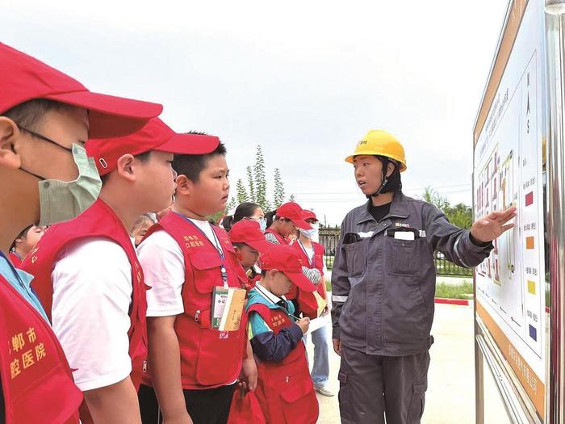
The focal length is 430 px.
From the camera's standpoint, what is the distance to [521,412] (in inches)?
49.9

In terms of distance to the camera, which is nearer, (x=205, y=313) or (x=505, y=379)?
(x=505, y=379)

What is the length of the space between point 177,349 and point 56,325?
2.11 ft

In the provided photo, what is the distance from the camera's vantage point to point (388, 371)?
2580 millimetres

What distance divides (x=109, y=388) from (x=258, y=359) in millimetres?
1426

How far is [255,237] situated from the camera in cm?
327

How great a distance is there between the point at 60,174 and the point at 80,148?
0.30 feet

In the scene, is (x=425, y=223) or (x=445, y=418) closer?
(x=425, y=223)

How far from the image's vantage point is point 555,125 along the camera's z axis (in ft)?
3.03

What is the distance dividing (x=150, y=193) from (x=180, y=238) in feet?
1.31

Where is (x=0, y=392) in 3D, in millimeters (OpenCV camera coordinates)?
(-469, 299, 708)

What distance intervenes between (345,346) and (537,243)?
1915mm

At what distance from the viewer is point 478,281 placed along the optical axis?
261cm

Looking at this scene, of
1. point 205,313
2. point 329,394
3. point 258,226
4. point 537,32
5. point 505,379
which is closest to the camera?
point 537,32

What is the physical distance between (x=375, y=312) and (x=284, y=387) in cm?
70

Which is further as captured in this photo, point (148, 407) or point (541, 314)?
point (148, 407)

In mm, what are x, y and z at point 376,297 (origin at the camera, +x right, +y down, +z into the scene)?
(570, 519, 2582)

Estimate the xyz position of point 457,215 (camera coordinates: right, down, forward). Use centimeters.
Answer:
(1045, 19, 2545)

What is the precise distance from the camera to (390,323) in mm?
2508

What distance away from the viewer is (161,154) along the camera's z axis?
163 centimetres

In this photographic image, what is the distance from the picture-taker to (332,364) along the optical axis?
5102 millimetres

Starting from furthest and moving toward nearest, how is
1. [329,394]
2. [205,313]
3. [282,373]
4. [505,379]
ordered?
[329,394], [282,373], [205,313], [505,379]

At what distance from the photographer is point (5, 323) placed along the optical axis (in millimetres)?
762
